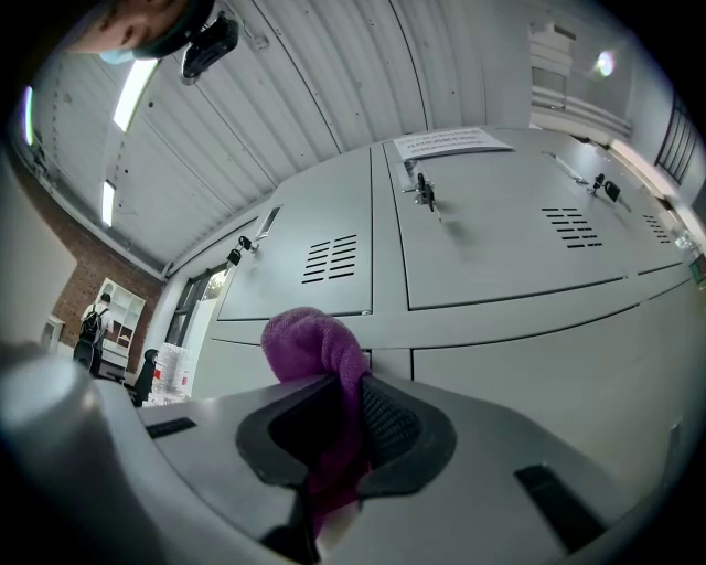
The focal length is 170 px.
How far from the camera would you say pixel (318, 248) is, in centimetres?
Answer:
20.9 cm.
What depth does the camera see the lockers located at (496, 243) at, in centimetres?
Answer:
12.3 cm.
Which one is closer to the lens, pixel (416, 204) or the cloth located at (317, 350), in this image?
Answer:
The cloth located at (317, 350).
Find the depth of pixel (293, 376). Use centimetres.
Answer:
10.5 cm.
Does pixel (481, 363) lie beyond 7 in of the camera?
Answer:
No.
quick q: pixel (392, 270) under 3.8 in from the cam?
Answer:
No.
